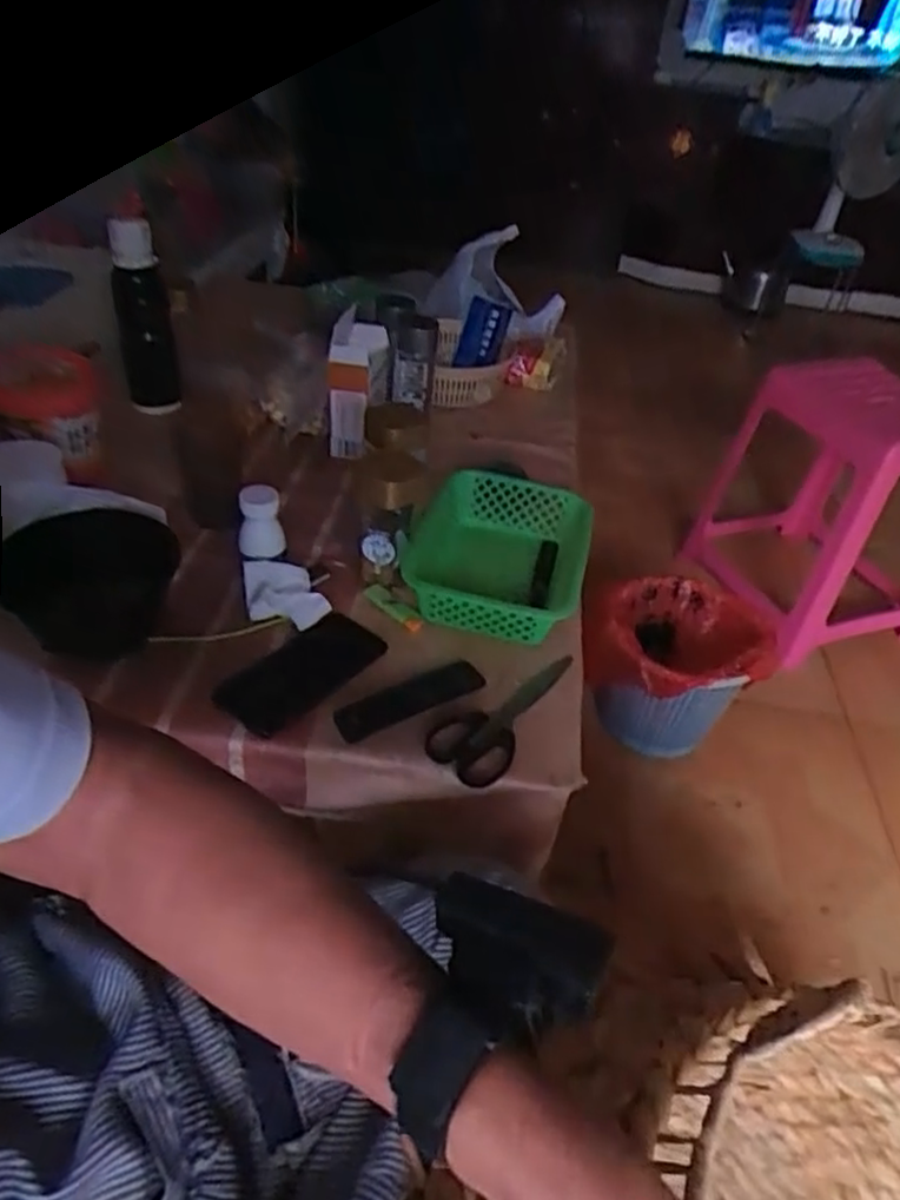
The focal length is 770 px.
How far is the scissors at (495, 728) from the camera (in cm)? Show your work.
Edges: (424, 740), (572, 663)
Physical span across the view ≈ 16.0 cm
Apparent span = √((572 - 424)² + (740 - 663)²) = 167 px
Distance = focal length · physical span / apparent span = 770 · 16.0 / 167 = 73.8 cm
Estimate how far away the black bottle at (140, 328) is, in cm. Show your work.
Edges: (128, 218), (158, 414)
Physical span across the view ≈ 27.7 cm
Apparent span = √((158 - 128)² + (414 - 218)²) = 198 px
Distance = focal length · physical span / apparent span = 770 · 27.7 / 198 = 107.7 cm
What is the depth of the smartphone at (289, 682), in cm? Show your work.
Edges: (233, 717), (369, 629)
Physical span across the view ≈ 15.6 cm
Apparent span = √((369 - 233)² + (717 - 629)²) = 162 px
Distance = focal length · physical span / apparent span = 770 · 15.6 / 162 = 74.1 cm
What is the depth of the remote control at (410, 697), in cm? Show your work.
Edges: (337, 730), (477, 669)
Physical span across the view ≈ 14.3 cm
Apparent span = √((477 - 337)² + (730 - 669)²) = 153 px
Distance = focal length · physical span / apparent span = 770 · 14.3 / 153 = 72.0 cm
